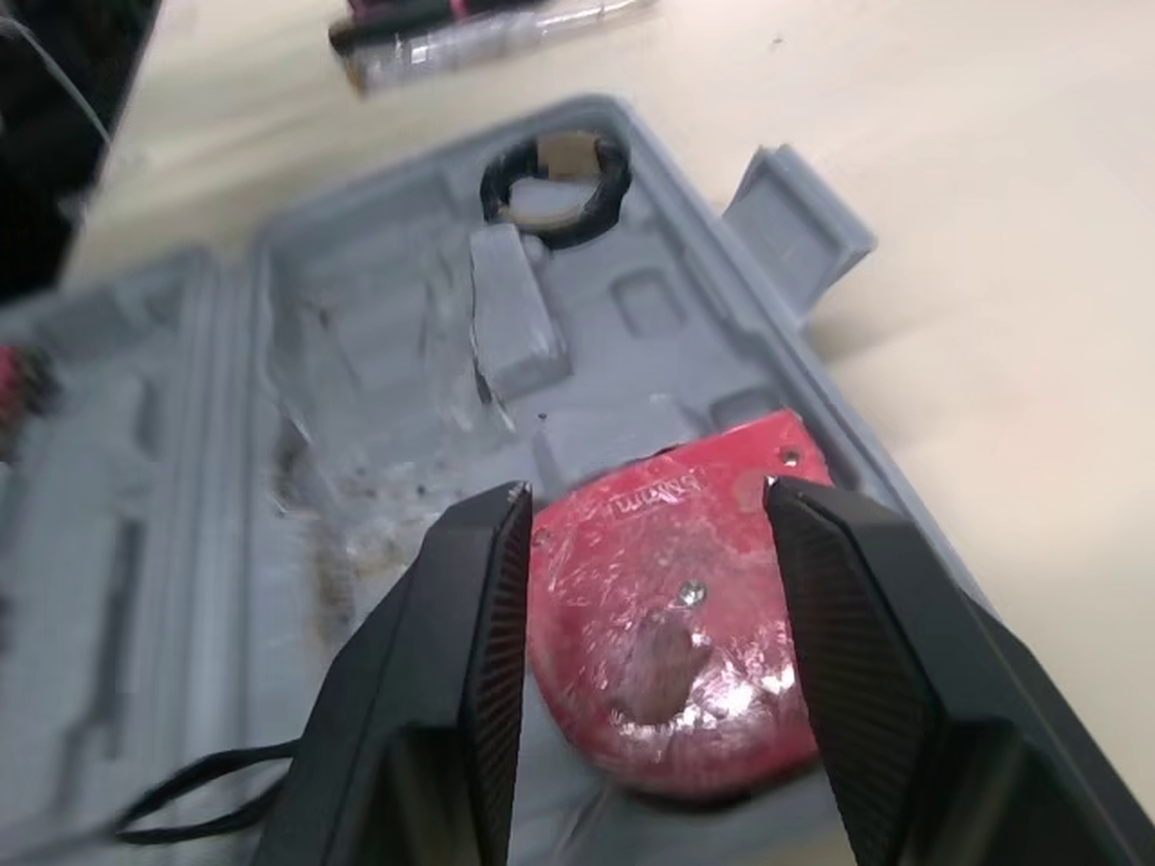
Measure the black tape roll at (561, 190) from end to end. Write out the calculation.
Real size ≈ 4.6 cm
Edges: (480, 190), (627, 190)
Apparent size = 627 - 480 = 147 px
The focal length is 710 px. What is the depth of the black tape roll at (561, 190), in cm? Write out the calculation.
Distance = focal length · real size / apparent size = 710 · 4.6 / 147 = 22.2 cm
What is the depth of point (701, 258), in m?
0.177
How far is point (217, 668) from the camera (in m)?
0.139
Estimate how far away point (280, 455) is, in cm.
16.7
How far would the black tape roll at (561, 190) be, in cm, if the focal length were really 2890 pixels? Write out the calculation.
Distance = focal length · real size / apparent size = 2890 · 4.6 / 147 = 90.4 cm
